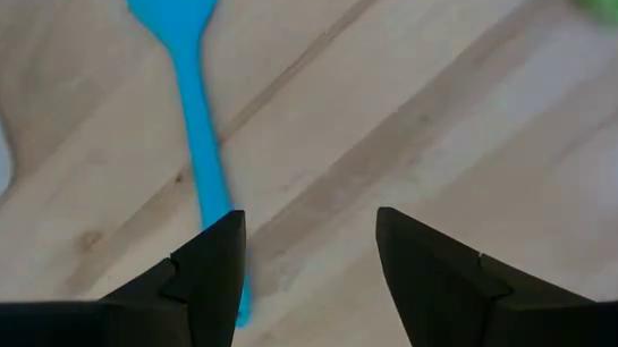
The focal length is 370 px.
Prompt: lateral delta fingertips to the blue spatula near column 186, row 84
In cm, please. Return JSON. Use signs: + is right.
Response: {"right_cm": -4.4}

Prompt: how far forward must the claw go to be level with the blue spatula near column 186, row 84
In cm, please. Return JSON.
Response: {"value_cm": 4.8}

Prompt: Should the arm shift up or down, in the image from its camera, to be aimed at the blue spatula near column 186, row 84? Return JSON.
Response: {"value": "up"}

